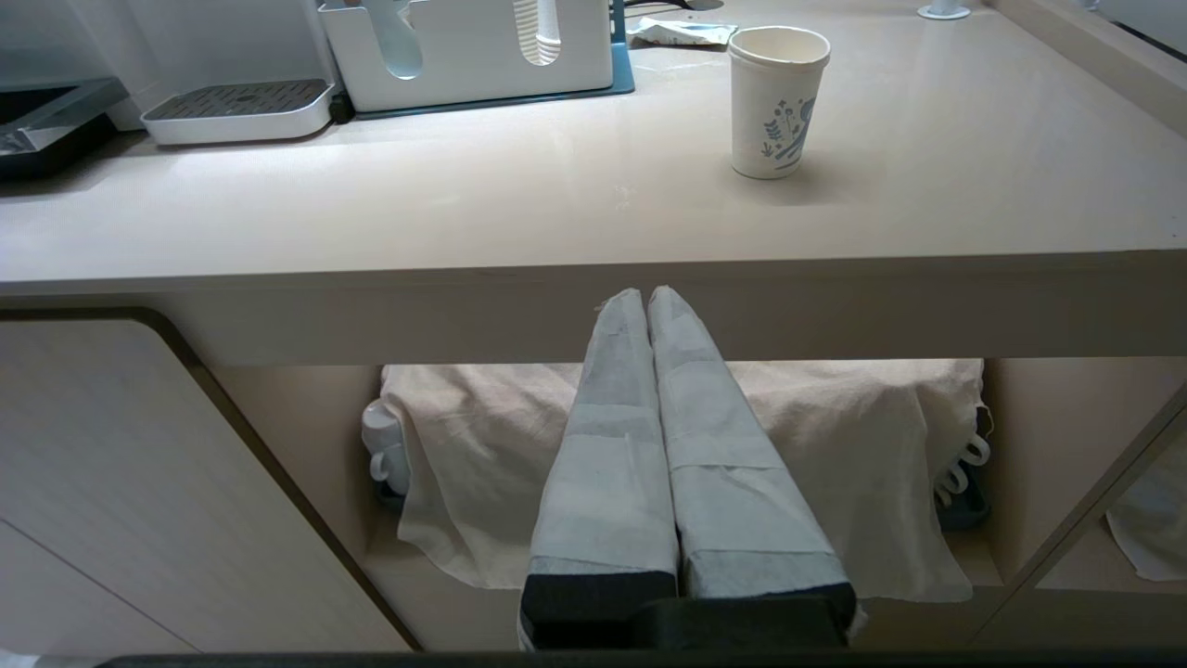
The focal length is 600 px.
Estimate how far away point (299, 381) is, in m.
0.641
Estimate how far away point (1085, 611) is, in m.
0.732
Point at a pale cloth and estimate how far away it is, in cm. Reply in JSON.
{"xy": [867, 423], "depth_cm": 66.3}
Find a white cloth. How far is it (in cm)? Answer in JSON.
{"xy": [1147, 513], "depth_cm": 70.6}
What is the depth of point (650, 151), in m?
0.514
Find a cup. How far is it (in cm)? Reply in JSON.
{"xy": [776, 52], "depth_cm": 43.7}
